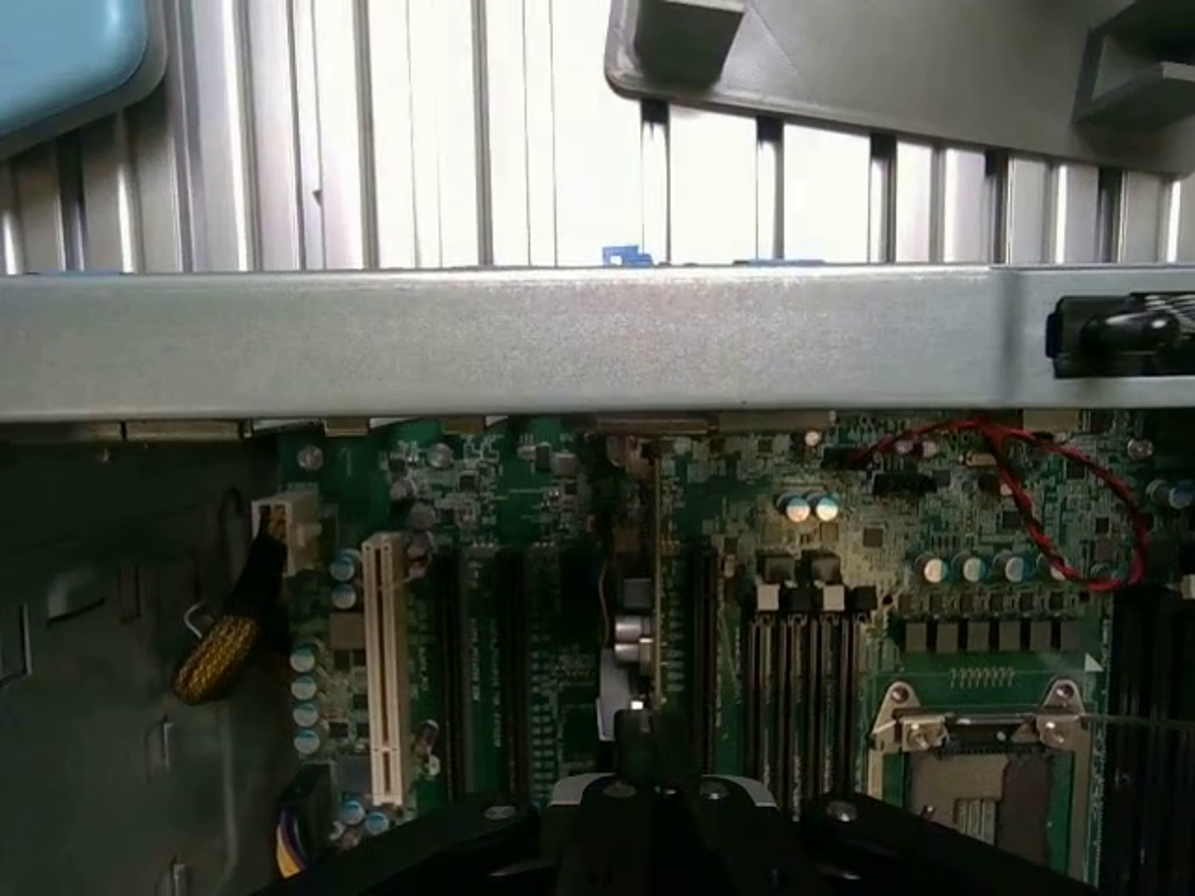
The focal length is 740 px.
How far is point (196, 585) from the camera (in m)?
0.202
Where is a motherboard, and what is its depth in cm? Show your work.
Position in the image: (865, 598)
Opposite edges: (287, 613), (1112, 646)
Apparent size = sqrt((1112 - 287)^2 + (646 - 613)^2) = 826 px
True size: about 27.6 cm
Depth = focal length * true size / apparent size = 740 * 27.6 / 826 = 24.7 cm
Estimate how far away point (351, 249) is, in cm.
24.5
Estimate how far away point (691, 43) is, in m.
0.226
